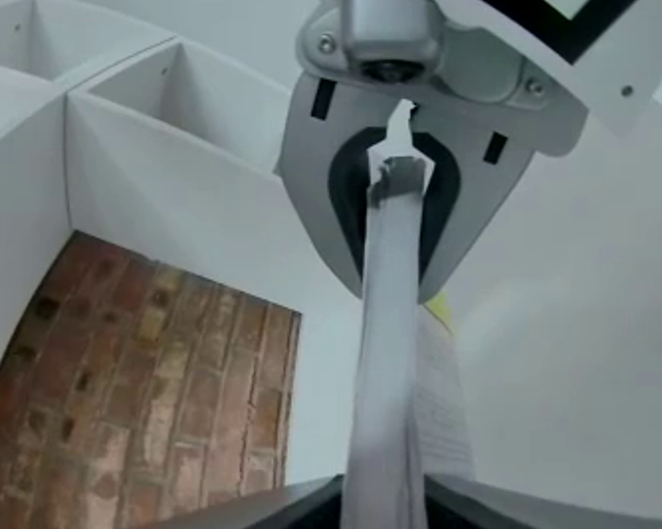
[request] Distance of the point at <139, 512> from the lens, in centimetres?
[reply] About 30.0 centimetres from the camera.
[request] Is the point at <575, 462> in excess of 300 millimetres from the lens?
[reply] no
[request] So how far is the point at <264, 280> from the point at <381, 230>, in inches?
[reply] It's about 15.1 inches.
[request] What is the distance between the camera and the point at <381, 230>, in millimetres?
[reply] Roughly 135 millimetres.
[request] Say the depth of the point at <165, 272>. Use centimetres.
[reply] 55.5 centimetres from the camera.
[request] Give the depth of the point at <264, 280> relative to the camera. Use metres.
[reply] Approximately 0.494 metres.
